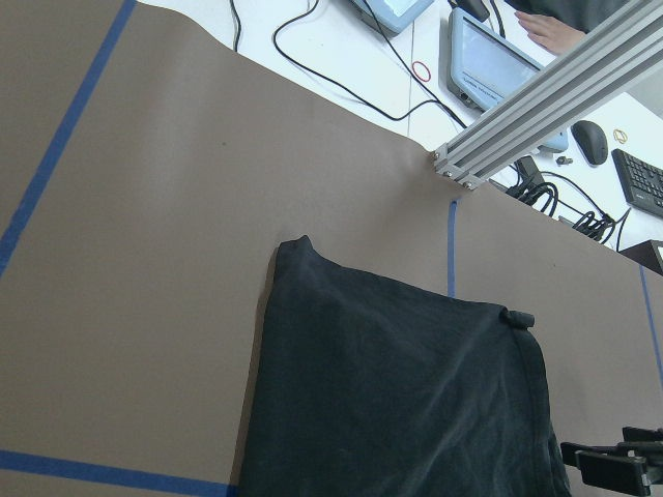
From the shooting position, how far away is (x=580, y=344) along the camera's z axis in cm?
61.5

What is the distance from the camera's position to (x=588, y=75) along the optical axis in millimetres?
441

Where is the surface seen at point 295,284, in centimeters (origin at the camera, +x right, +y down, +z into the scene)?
(-3.1, 2.8, 41.5)

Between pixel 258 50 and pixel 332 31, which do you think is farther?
pixel 332 31

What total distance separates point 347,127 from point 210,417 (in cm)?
33.8

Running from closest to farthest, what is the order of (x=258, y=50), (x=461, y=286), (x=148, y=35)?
(x=148, y=35), (x=461, y=286), (x=258, y=50)

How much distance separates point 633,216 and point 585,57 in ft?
2.453

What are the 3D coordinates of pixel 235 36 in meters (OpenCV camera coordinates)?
(-0.130, -0.290, 0.651)

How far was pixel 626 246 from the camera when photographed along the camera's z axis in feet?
3.224

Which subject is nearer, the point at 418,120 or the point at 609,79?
the point at 609,79

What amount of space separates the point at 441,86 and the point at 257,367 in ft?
2.185

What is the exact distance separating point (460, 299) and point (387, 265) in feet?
0.327

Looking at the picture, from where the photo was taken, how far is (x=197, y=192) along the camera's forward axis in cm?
41.6

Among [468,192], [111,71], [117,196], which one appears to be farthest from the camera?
[468,192]

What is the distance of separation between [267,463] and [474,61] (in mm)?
817

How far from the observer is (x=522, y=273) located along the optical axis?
1.994 ft

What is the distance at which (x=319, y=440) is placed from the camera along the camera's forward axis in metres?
0.380

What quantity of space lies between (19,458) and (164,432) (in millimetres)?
85

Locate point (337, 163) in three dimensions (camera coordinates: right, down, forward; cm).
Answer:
(0.5, -9.4, 51.4)

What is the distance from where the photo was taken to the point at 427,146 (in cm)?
77.9

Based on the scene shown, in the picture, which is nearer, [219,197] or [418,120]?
[219,197]

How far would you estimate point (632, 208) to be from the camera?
105.5 centimetres

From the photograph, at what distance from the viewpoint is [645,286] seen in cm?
75.6
